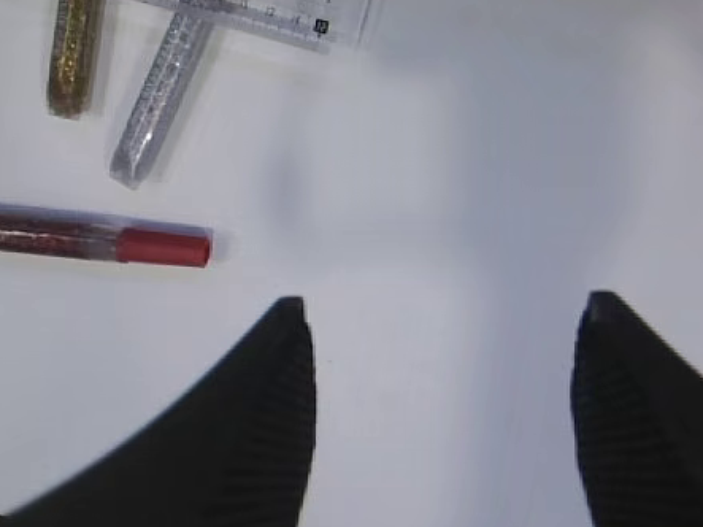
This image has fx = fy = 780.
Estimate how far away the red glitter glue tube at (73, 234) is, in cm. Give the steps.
True size ≈ 1.8 cm
Opposite edges: (71, 257), (75, 214)
Apparent size = √((75 - 71)² + (257 - 214)²) = 43 px
Depth = focal length × true size / apparent size = 780 × 1.8 / 43 = 32.7 cm
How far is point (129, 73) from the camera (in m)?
0.312
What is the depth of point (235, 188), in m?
0.317
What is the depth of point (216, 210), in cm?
31.7
